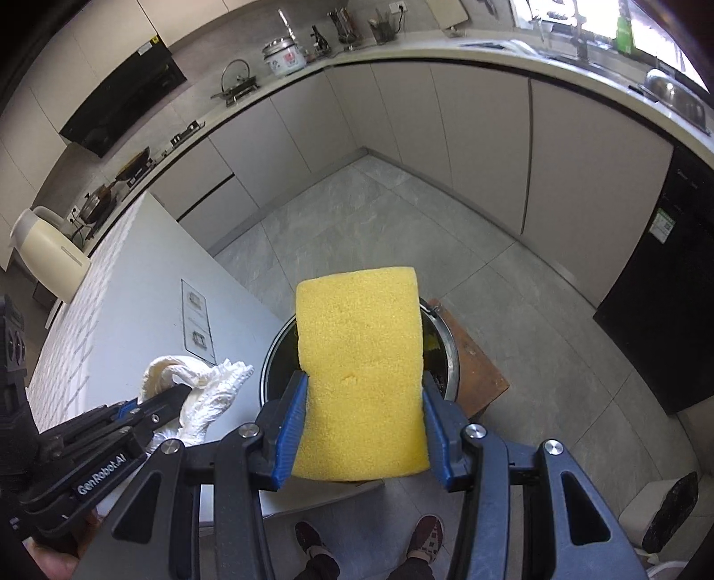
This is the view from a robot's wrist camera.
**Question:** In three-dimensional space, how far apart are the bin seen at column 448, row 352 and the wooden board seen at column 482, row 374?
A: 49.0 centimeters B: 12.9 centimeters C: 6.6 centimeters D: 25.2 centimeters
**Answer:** D

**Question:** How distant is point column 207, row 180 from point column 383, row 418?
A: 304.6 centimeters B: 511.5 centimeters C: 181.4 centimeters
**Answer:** C

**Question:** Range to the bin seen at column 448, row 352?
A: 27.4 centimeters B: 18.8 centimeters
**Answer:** A

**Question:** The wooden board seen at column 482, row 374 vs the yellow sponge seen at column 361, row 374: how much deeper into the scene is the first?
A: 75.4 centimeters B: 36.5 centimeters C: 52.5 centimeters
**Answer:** B

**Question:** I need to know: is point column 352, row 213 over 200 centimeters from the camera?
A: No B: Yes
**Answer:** A

